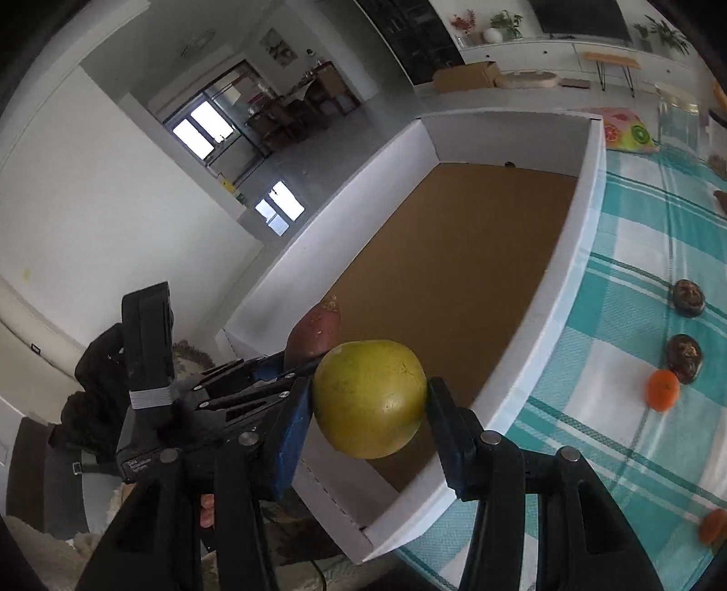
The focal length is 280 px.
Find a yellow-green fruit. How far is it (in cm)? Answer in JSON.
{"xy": [370, 398], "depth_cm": 9.9}
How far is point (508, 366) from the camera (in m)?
0.13
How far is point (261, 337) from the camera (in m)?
0.34
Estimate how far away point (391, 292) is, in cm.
32.2
